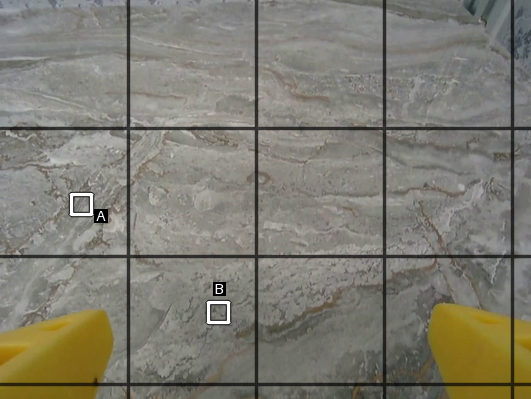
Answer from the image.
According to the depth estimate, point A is 7.5 inches from the camera.
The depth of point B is 6.0 inches.
